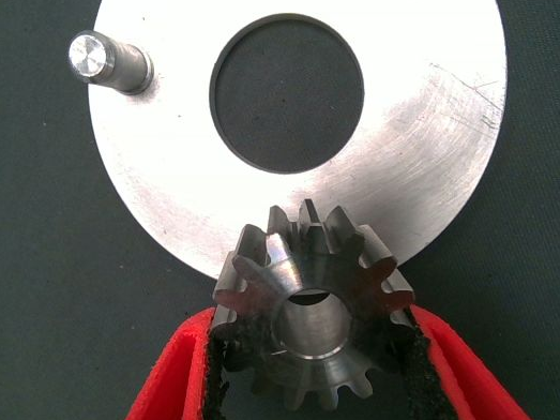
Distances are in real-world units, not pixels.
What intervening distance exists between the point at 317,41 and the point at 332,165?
41 millimetres

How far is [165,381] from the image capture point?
0.075 m

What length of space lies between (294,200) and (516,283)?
0.275ft

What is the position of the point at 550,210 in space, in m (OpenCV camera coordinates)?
(0.092, 0.000, 0.140)

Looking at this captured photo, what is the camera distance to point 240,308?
81 millimetres

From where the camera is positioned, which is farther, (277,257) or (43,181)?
(43,181)

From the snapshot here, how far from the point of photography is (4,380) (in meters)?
0.173

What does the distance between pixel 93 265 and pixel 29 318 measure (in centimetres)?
4.0

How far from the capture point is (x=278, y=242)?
0.263 ft

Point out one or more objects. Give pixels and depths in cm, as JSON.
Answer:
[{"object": "dark steel planetary gear", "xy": [304, 305], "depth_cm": 9.7}, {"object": "silver carrier disc", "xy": [420, 143], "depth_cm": 13.4}]

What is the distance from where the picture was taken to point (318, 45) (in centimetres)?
13.8

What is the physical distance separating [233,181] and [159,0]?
63 millimetres

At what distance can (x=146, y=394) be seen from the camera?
0.070 m

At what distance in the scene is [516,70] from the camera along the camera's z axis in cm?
13.4

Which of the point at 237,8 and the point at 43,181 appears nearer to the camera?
the point at 237,8

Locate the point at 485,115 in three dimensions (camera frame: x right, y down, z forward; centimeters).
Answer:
(6.5, -3.0, 13.1)

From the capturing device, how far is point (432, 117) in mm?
133

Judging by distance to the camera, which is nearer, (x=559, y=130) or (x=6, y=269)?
(x=559, y=130)
